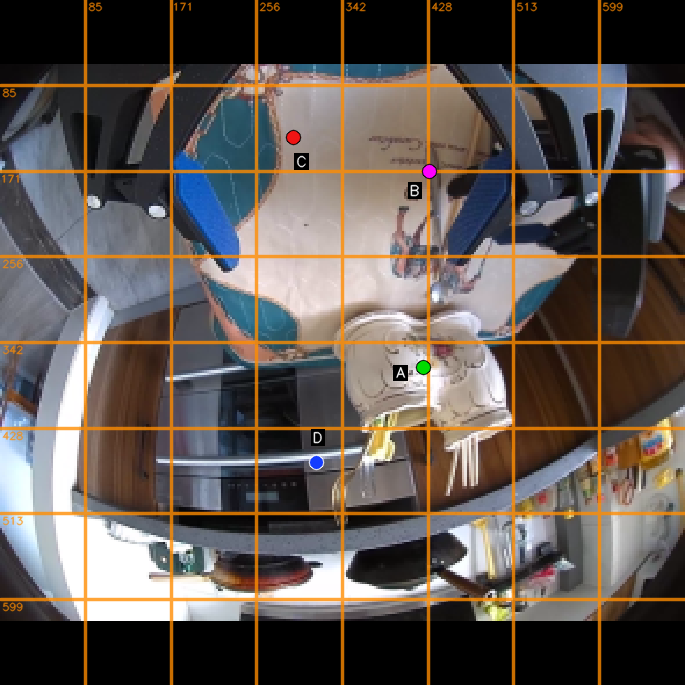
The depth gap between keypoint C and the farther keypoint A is 106 millimetres.
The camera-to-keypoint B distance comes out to 158 millimetres.
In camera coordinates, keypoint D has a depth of 466 millimetres.
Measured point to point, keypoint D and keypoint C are 498 millimetres apart.
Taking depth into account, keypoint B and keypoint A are 167 millimetres apart.
